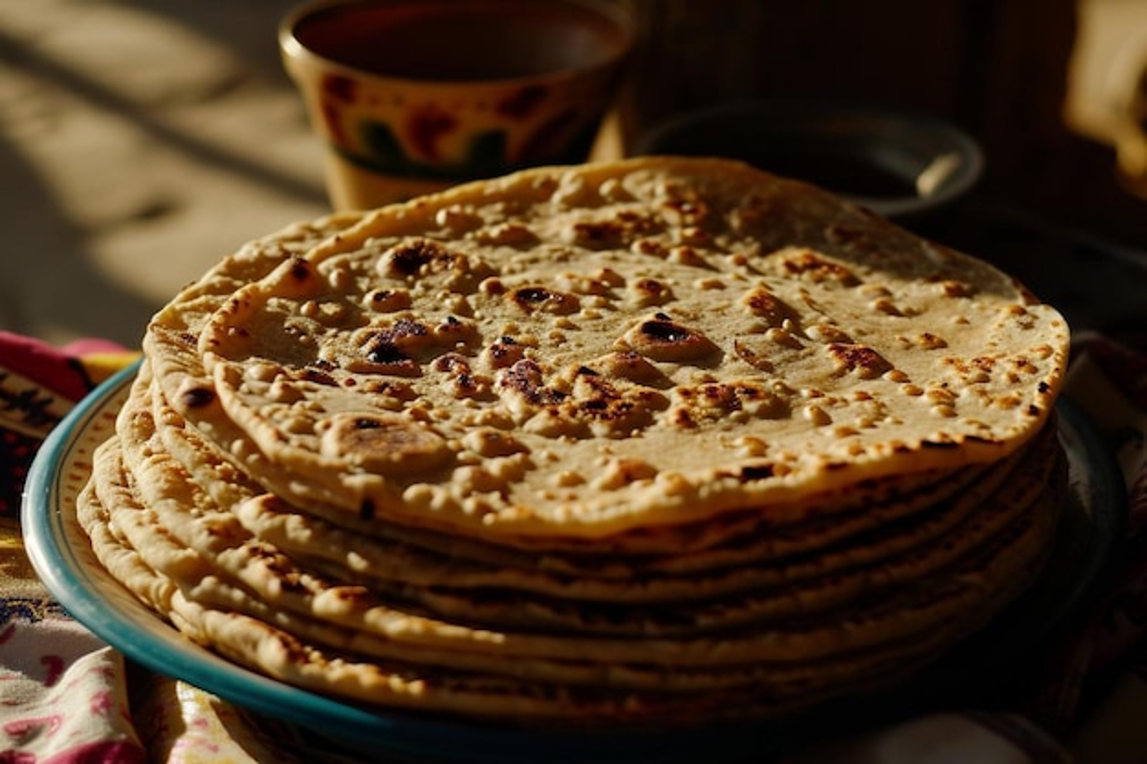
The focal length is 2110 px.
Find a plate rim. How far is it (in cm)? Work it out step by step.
Location: (360, 719)
Opposite edges: (48, 590), (1083, 590)
Apparent size = 1083 - 48 = 1035 px
True size ≈ 21.7 cm
Distance from the camera = focal length * true size / apparent size = 2110 * 21.7 / 1035 = 44.2 cm
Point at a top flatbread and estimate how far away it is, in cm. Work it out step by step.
Location: (618, 356)
Opposite edges: (156, 363), (1065, 341)
Apparent size = sqrt((1065 - 156)^2 + (363 - 341)^2) = 909 px
True size ≈ 21.4 cm
Distance from the camera = focal length * true size / apparent size = 2110 * 21.4 / 909 = 49.7 cm
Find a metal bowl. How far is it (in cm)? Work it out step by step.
Location: (836, 149)
Opposite edges: (656, 127), (979, 171)
Apparent size = sqrt((979 - 656)^2 + (171 - 127)^2) = 326 px
True size ≈ 11.3 cm
Distance from the camera = focal length * true size / apparent size = 2110 * 11.3 / 326 = 73.1 cm
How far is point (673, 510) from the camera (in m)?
0.428
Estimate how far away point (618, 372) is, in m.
0.487
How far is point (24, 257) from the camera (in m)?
0.955
